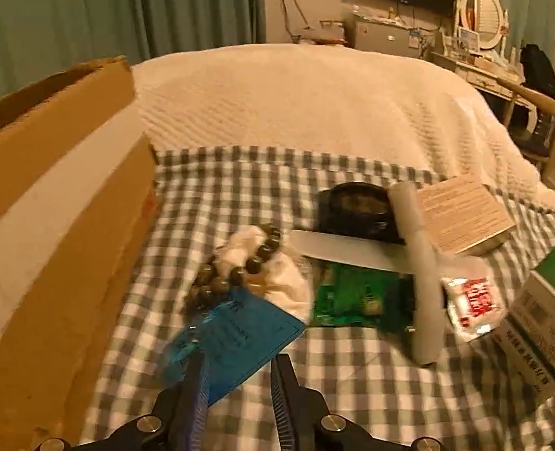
Distance of pixel (304, 173) from the lens in inches? Reply in plain English. Looking through the camera, pixel (304, 173) is about 12.3 inches away.
i need the depth for the red-and-white sachet
(Unit: inches) Reply in plain English. Measured from the camera, the red-and-white sachet is 8.5 inches away.
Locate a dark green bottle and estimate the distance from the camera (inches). I don't see any dark green bottle in this image.
Please report the distance between the lens and pixel (230, 126). (Unit: inches) Reply in plain English. The z-distance from the camera to pixel (230, 126) is 14.3 inches.
Where in the image do you see a white quilt, and how far from the camera (in inches)? (328, 103), 15.7 inches
